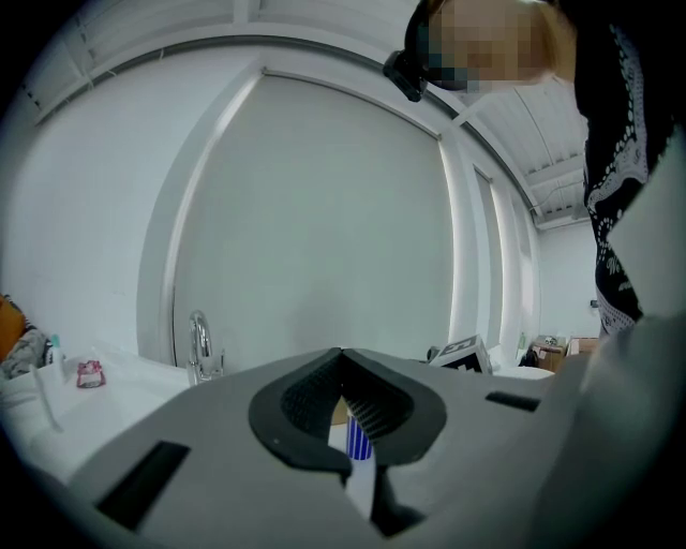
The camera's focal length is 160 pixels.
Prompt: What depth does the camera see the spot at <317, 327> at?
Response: 67.2 cm.

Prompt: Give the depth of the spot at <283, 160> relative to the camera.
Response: 66.6 cm.

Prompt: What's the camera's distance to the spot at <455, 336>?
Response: 93.6 cm.

